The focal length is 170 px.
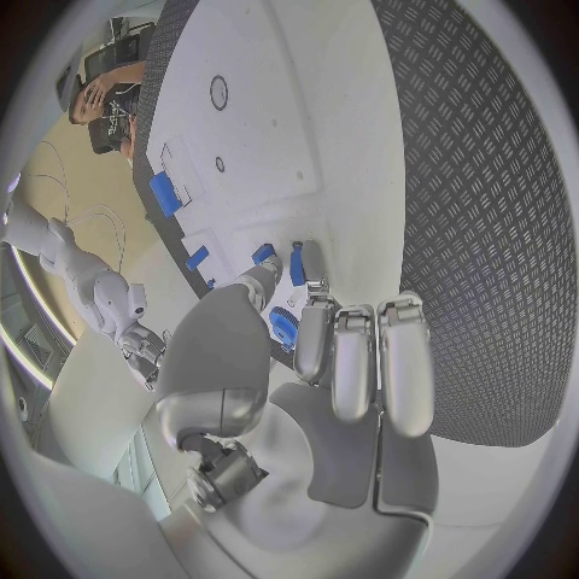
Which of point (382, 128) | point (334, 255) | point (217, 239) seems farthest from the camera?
point (217, 239)

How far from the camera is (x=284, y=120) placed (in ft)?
0.260

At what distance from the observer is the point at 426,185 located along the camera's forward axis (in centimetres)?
6.7

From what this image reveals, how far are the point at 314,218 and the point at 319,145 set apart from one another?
4.1 centimetres

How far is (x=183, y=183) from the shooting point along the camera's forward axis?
0.154 meters

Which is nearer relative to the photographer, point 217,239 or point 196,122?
point 196,122

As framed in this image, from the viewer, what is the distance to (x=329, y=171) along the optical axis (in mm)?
89

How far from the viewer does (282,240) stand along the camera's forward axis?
0.454ft

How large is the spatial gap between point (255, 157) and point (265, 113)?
1.12 inches

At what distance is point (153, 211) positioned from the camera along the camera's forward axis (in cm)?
39.3

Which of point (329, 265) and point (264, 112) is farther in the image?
point (329, 265)

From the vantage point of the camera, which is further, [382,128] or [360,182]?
[360,182]

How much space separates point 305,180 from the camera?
98 mm

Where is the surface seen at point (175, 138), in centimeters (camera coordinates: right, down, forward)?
(-13.3, -14.0, 12.8)

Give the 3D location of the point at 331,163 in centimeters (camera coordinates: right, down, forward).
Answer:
(2.3, -6.1, 8.5)

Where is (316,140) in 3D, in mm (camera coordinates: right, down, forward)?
(14, -70, 80)

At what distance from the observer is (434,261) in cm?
8.7

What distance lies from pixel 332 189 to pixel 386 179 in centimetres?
3.4

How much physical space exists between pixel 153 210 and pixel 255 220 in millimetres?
491

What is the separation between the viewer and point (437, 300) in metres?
0.100

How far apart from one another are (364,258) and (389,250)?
1.8 cm

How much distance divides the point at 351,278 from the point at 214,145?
155mm

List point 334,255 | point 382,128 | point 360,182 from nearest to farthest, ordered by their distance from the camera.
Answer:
point 382,128, point 360,182, point 334,255
